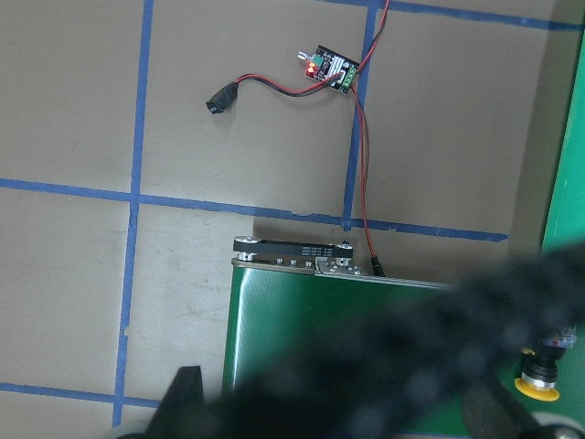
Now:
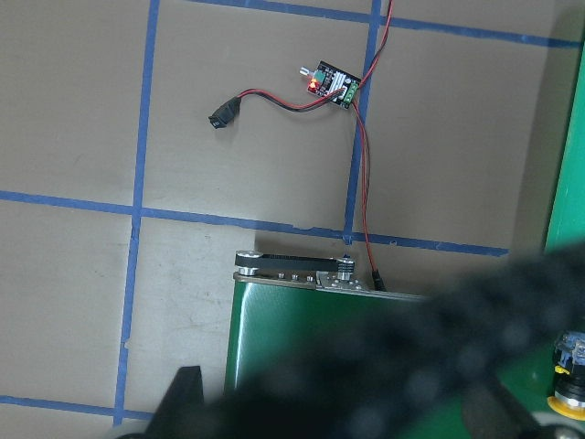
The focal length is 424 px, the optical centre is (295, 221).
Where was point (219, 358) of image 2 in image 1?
[218, 345]
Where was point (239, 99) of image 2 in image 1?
[236, 84]
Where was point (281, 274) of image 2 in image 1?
[279, 260]
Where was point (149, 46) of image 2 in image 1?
[145, 30]
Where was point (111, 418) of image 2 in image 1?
[111, 405]
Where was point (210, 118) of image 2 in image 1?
[207, 103]
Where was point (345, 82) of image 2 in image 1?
[343, 67]
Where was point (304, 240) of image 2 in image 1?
[303, 227]
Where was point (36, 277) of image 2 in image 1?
[34, 265]
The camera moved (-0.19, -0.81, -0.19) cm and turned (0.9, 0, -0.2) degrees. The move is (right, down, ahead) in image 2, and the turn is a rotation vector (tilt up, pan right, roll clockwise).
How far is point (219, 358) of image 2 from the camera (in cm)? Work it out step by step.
In image 1: (218, 345)
Lens distortion: small
Corrected for the turn = (218, 345) rotated by (-0.9, 0, 0.2) degrees = (217, 352)
Parallax in y = 352 − 358 = -6 px, too small to triangulate
Estimated depth ≈ 48.9 cm
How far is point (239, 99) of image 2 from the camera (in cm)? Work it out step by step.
In image 1: (236, 84)
Lens distortion: small
Corrected for the turn = (236, 84) rotated by (-0.9, 0, 0.2) degrees = (237, 91)
Parallax in y = 91 − 99 = -8 px, too small to triangulate
Estimated depth ≈ 46.3 cm
